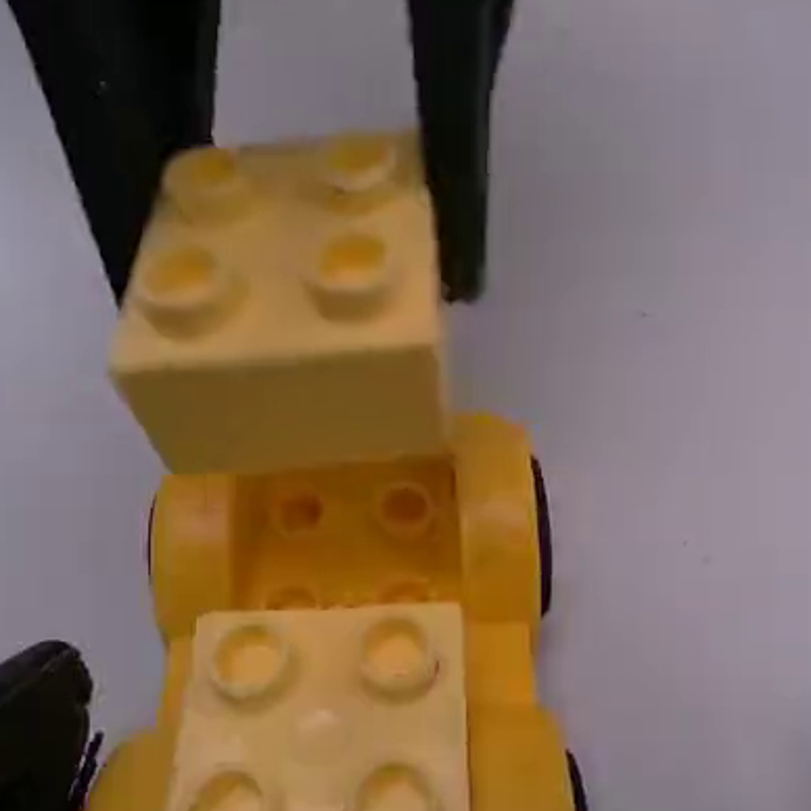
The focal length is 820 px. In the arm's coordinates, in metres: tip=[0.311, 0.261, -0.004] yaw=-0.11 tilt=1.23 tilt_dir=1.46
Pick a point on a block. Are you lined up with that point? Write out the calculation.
Block: pixel (322, 745)
Where the gripper would land if lowered straight down: (482, 684)
Gap right in the picture ≈ -0.017 m
Gap up in the picture ≈ -0.008 m
Picture right, in the arm's axes = (cos(yaw), sin(yaw)) = (cos(-0.11), sin(-0.11)) = (0.994, -0.110)
Picture up, in the arm's axes = (-sin(yaw), cos(yaw)) = (0.110, 0.994)
Move = gap right × picture right + gap up × picture up = -0.017 × (0.994, -0.110) + (-0.008) × (0.110, 0.994) = (-0.018, -0.006) m
Target = tip + move = (0.311, 0.261) + (-0.018, -0.006) = (0.293, 0.255) m
Length of the move = √((-0.018)² + (-0.006)²) = 0.019 m
Lined up (within 0.02 m)? 0.019 < 0.02, so yes
